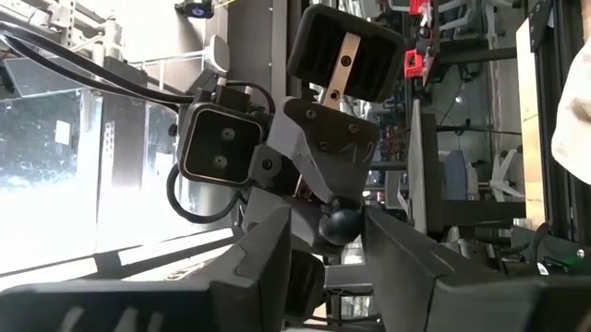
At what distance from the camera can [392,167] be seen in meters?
1.476

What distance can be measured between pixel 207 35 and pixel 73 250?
8.849ft

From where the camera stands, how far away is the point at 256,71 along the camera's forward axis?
3.513 meters

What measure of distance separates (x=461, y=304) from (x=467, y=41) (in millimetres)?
3722

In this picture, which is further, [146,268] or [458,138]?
[458,138]

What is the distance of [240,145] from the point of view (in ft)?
0.630

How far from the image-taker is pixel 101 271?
136.5 cm

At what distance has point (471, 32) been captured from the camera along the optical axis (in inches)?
121.79

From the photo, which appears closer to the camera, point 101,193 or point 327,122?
point 327,122

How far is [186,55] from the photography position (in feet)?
8.235

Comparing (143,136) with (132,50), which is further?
(132,50)

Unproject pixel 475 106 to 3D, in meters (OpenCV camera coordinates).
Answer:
(1.978, -0.682, 3.390)

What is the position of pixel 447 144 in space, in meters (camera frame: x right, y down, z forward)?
(1.723, -0.258, 3.524)

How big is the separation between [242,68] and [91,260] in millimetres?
2720

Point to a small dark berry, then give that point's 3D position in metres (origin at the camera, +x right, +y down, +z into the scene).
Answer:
(342, 222), at (0.014, 0.019, 0.101)

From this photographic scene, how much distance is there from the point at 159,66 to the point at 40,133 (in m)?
1.481

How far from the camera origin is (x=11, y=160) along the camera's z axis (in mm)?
1280

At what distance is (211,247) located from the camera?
2195 millimetres
